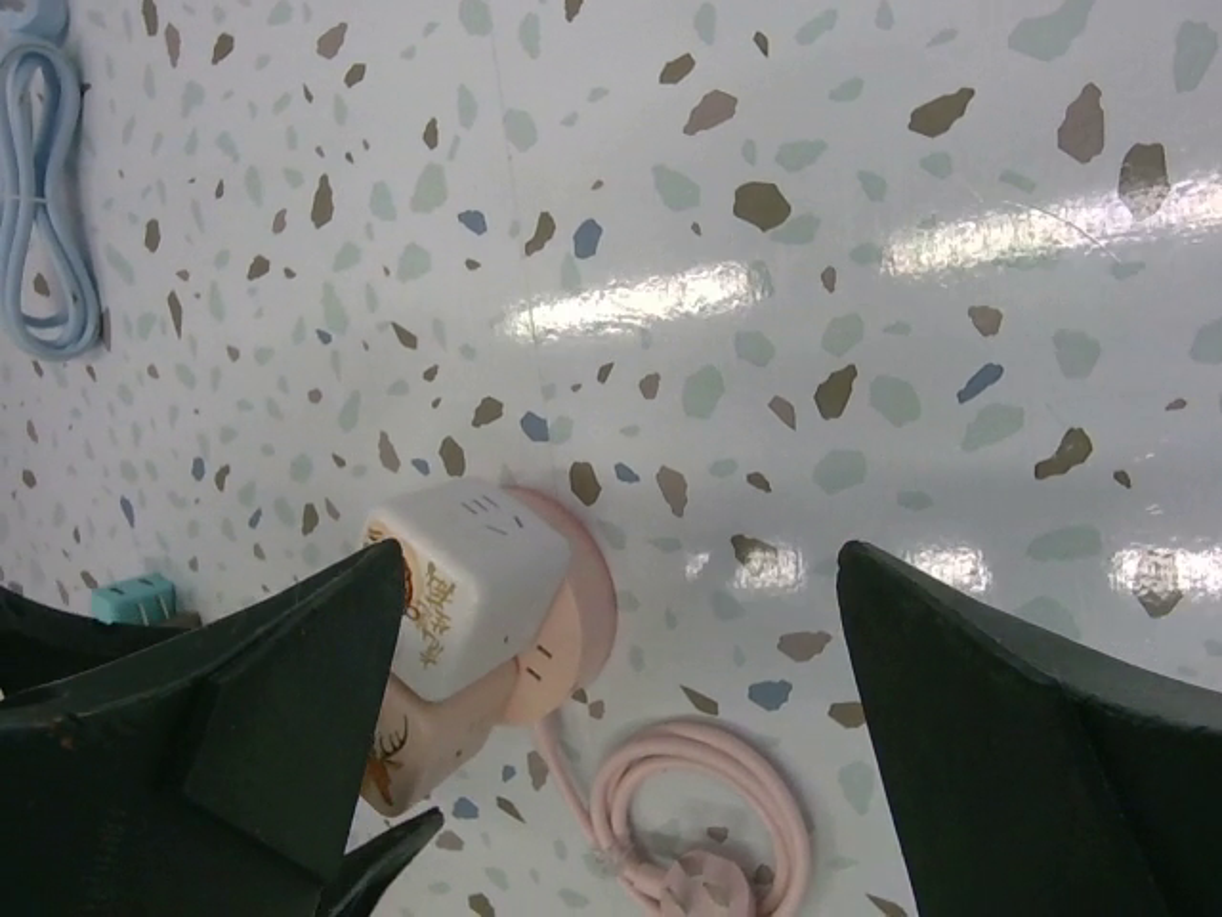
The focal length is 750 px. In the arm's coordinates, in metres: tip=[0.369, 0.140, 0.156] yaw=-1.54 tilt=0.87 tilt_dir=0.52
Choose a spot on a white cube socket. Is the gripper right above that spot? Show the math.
White cube socket: at (485, 562)
Where the gripper would land: (811, 473)
Gap right in the image ≈ -0.087 m
Gap up in the image ≈ -0.026 m
Image right, in the arm's axes = (cos(yaw), sin(yaw)) = (cos(-1.54), sin(-1.54)) = (0.031, -1.000)
Image up, in the arm's axes = (-sin(yaw), cos(yaw)) = (1.000, 0.031)
Move = gap right × image right + gap up × image up = -0.087 × (0.031, -1.000) + (-0.026) × (1.000, 0.031) = (-0.029, 0.086) m
New position = tip + move = (0.369, 0.140) + (-0.029, 0.086) = (0.340, 0.226) m
Length of the move = √((-0.029)² + 0.086²) = 0.091 m
Lined up (within 0.02 m)? 0.091 ≥ 0.02, so no
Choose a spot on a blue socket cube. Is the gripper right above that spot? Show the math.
Blue socket cube: at (142, 600)
Where the gripper would land: (811, 473)
Gap right in the image ≈ -0.400 m
Gap up in the image ≈ -0.104 m
Image right, in the arm's axes = (cos(yaw), sin(yaw)) = (cos(-1.54), sin(-1.54)) = (0.031, -1.000)
Image up, in the arm's axes = (-sin(yaw), cos(yaw)) = (1.000, 0.031)
Move = gap right × image right + gap up × image up = -0.400 × (0.031, -1.000) + (-0.104) × (1.000, 0.031) = (-0.116, 0.397) m
New position = tip + move = (0.369, 0.140) + (-0.116, 0.397) = (0.253, 0.537) m
Length of the move = √((-0.116)² + 0.397²) = 0.414 m
Lined up (within 0.02 m)? 0.414 ≥ 0.02, so no
